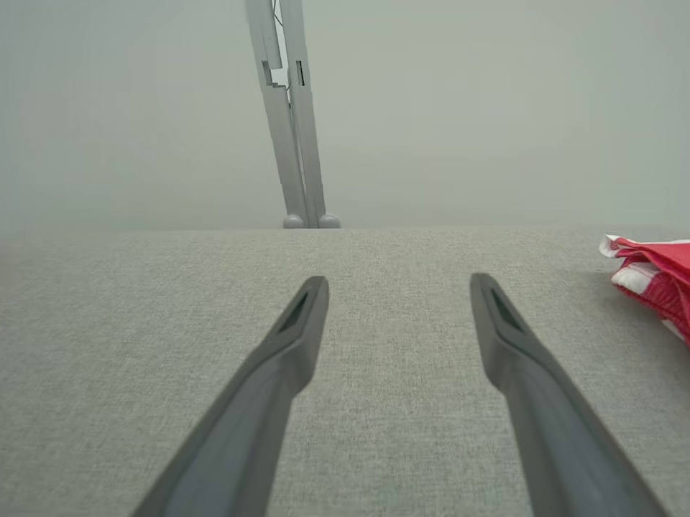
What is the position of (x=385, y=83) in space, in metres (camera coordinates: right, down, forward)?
(0.066, -0.280, 0.559)

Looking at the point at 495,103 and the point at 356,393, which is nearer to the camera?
the point at 356,393

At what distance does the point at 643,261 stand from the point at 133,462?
12.92 inches

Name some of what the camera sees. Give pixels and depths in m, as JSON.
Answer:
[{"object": "pale wall", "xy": [502, 107], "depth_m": 0.553}, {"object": "grey upright post", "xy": [283, 121], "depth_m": 0.615}]

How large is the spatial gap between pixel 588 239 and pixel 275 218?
21.44 inches

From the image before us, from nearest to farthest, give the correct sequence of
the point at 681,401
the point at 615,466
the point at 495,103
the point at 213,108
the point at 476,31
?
1. the point at 615,466
2. the point at 681,401
3. the point at 476,31
4. the point at 495,103
5. the point at 213,108

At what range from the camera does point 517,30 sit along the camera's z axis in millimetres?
493

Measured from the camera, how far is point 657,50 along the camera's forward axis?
0.474 m

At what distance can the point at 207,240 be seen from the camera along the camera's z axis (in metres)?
0.382

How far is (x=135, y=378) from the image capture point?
22.7 centimetres

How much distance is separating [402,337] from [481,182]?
1.587 feet

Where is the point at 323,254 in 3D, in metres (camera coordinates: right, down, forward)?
(-0.019, -0.004, 0.336)

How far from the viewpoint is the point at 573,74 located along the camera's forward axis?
512mm

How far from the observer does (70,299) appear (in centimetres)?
30.2

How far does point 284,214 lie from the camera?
0.710m

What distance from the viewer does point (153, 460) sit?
0.183 m

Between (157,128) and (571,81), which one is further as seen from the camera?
(157,128)

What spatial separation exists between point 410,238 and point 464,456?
217mm
